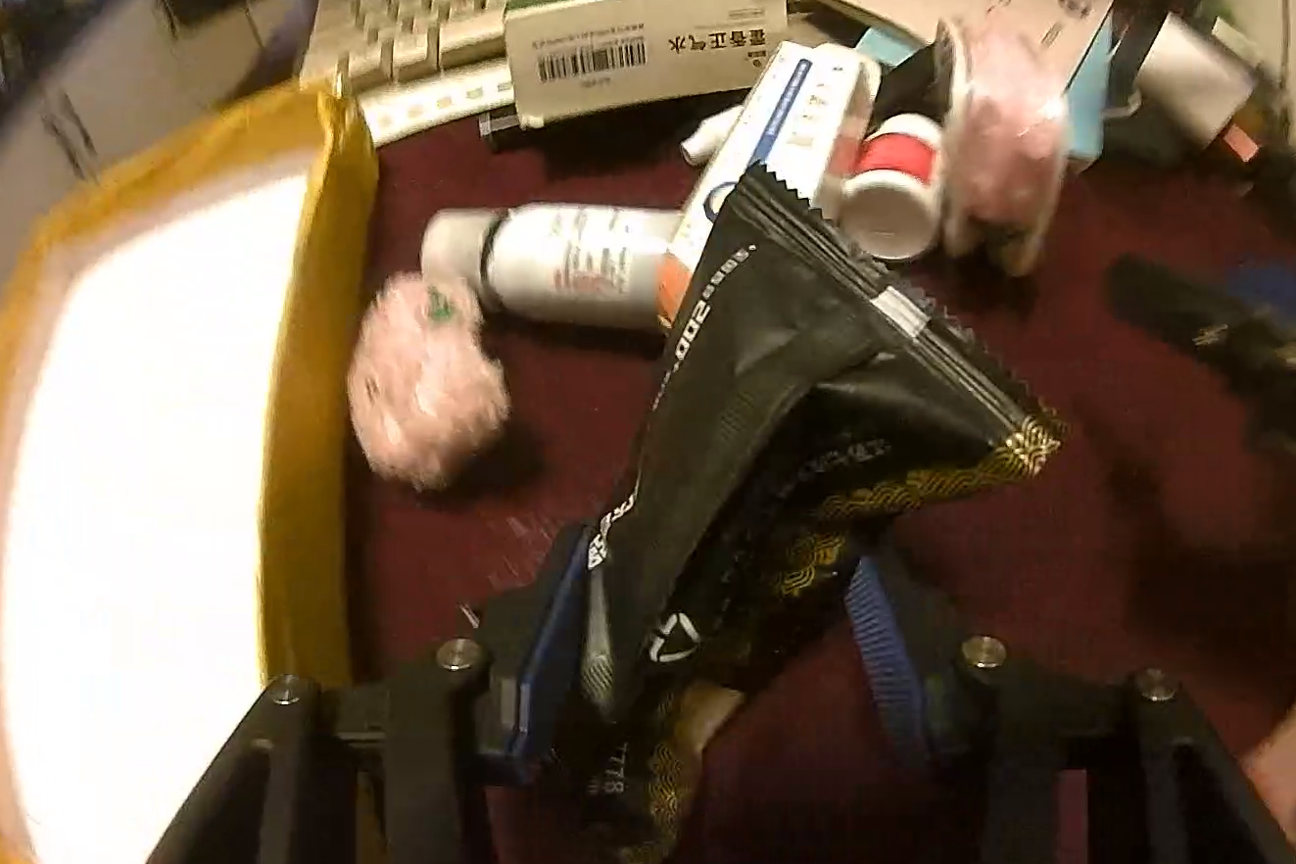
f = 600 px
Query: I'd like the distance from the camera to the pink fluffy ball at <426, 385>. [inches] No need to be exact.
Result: approx. 5in
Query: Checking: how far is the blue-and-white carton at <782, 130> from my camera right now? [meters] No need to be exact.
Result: approx. 0.18m
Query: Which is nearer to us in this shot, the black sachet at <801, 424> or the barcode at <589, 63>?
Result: the black sachet
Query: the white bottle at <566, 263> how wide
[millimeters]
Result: approx. 34mm
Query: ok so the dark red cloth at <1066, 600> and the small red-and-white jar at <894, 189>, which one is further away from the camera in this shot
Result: the small red-and-white jar
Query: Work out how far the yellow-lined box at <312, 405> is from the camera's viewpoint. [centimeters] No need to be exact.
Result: approx. 14cm
